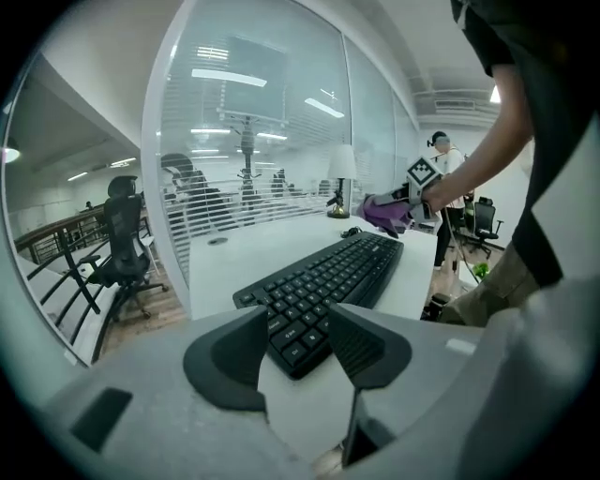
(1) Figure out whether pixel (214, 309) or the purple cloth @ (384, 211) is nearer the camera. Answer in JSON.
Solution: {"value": "pixel (214, 309)"}
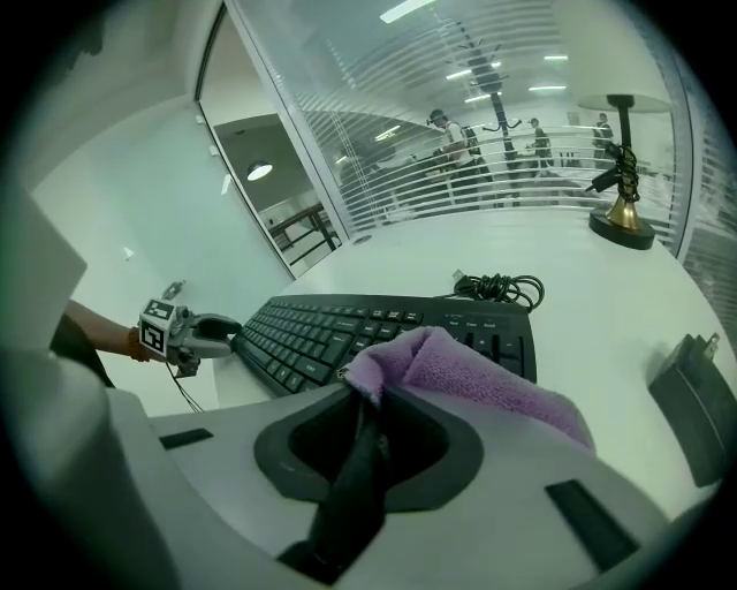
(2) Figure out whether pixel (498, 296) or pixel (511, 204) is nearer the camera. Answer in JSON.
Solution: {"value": "pixel (498, 296)"}
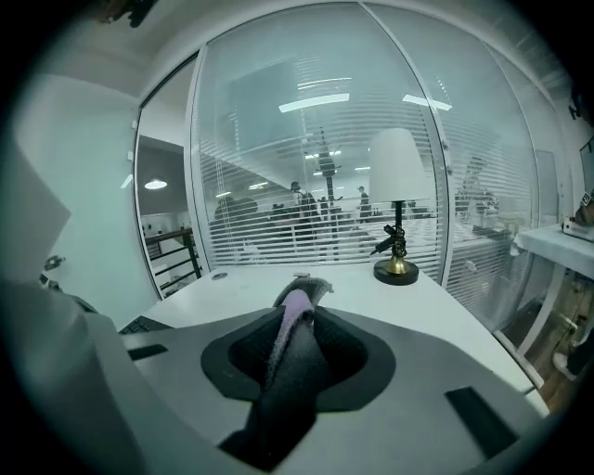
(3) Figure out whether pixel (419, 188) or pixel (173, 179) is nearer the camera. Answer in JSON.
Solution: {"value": "pixel (419, 188)"}
